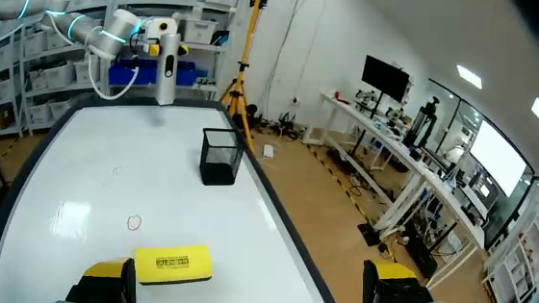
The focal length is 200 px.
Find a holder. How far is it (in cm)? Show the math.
Location: (219, 156)
Opposite edges: (221, 129), (221, 185)
Size in pixels = 185 - 129 = 56 px
Physical size ≈ 11.8 cm
Distance = focal length · physical size / size in pixels = 200 · 11.8 / 56 = 42.1 cm
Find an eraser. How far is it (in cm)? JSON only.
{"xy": [173, 264], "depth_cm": 24.0}
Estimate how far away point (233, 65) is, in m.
2.24
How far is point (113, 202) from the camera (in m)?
0.31
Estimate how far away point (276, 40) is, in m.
2.20
